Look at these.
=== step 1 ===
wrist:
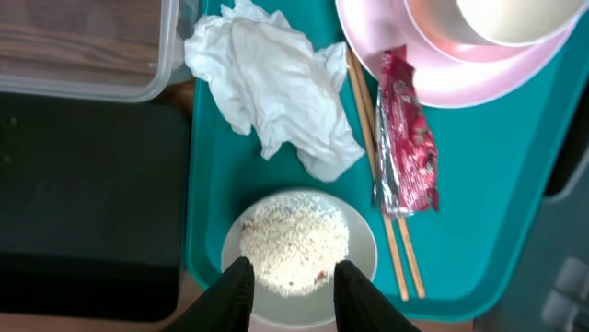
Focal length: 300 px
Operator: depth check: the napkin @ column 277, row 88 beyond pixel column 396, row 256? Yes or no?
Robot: no
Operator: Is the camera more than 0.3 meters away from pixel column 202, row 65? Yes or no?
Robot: no
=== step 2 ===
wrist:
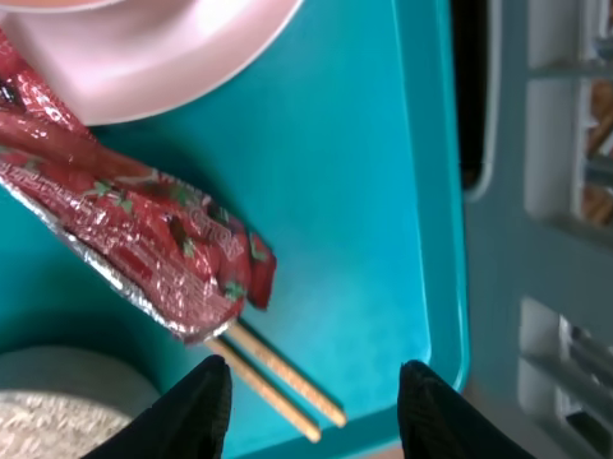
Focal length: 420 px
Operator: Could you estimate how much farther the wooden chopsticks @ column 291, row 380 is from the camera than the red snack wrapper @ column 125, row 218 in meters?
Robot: approximately 0.073 meters
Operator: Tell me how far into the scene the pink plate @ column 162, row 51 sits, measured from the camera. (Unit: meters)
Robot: approximately 0.146 meters
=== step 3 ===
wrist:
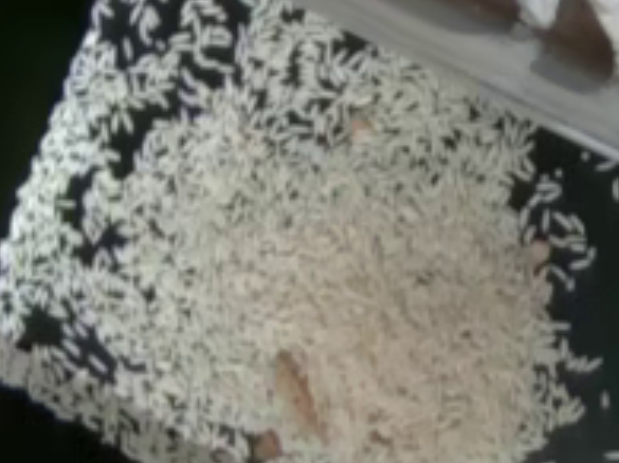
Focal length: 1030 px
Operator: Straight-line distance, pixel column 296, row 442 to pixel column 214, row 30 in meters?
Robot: approximately 0.132 meters
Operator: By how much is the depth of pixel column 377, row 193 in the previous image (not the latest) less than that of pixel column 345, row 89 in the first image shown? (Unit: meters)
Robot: 0.046 meters
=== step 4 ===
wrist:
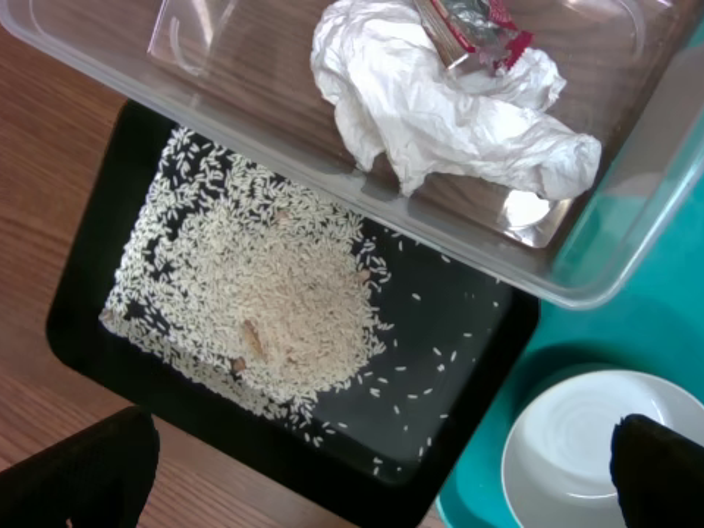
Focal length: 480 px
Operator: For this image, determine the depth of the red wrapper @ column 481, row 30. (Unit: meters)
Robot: approximately 0.229 meters
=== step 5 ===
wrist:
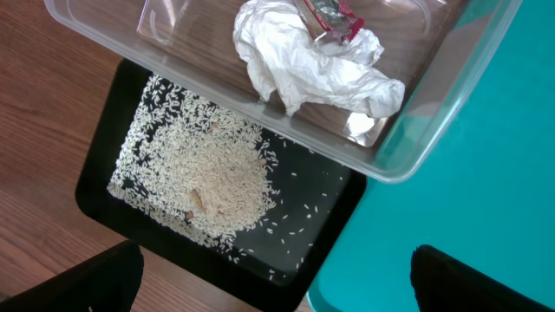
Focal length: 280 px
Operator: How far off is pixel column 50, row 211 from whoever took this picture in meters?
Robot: approximately 0.359 meters
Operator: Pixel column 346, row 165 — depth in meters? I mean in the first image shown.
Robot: approximately 0.243 meters
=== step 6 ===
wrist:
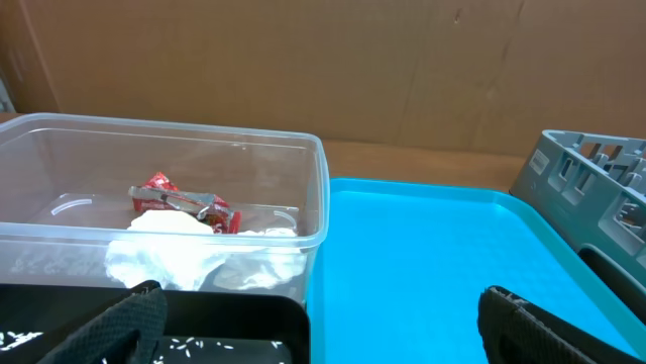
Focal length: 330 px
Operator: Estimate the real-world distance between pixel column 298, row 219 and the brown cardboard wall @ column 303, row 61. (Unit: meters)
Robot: approximately 0.292 meters
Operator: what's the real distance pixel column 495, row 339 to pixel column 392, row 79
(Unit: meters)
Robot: approximately 0.531 meters
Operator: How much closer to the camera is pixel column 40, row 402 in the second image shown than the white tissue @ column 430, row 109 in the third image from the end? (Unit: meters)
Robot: 0.054 meters
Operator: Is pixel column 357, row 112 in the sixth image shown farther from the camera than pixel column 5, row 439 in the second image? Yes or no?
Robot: yes
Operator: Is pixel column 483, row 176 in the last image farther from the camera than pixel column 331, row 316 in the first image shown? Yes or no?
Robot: yes
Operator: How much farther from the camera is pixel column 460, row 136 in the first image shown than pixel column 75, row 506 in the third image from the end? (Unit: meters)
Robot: 0.182 meters
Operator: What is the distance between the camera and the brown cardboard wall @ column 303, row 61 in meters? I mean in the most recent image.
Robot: approximately 0.549 meters
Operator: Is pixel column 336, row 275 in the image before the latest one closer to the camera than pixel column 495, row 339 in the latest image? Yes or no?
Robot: no
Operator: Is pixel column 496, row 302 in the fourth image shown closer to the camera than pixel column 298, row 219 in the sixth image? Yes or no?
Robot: yes
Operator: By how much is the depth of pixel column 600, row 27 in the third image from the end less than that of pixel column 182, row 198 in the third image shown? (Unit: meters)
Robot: 0.083 meters
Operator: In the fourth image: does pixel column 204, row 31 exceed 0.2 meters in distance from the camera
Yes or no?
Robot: yes
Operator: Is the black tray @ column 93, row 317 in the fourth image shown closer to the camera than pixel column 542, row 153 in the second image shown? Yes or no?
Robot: no
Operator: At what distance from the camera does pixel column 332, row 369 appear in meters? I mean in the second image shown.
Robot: approximately 0.220 meters
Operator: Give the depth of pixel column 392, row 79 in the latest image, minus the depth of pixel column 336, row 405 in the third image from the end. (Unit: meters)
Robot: 0.234 meters
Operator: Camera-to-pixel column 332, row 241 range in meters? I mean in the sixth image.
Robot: approximately 0.363 meters
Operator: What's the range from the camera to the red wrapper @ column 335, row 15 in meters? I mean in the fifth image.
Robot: approximately 0.234 meters
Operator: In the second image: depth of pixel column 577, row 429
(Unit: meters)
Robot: approximately 0.161 meters
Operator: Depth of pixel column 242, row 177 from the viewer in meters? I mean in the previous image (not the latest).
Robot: approximately 0.314 meters
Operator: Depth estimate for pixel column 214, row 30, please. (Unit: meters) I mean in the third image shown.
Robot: approximately 0.334 meters
